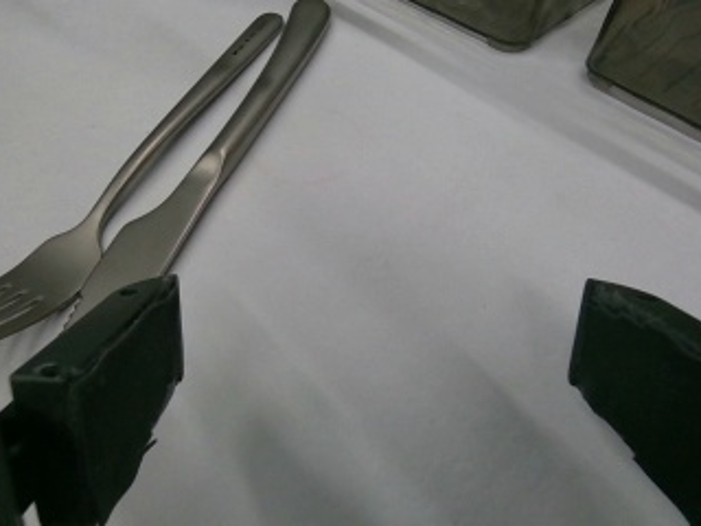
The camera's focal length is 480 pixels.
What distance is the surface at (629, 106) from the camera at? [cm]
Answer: About 17.5 cm
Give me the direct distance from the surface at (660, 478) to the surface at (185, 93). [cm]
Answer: About 18.5 cm
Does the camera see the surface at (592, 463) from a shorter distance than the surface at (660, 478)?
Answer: No
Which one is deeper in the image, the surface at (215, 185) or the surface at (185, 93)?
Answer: The surface at (185, 93)
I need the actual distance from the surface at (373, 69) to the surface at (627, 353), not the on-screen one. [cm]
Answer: About 14.8 cm
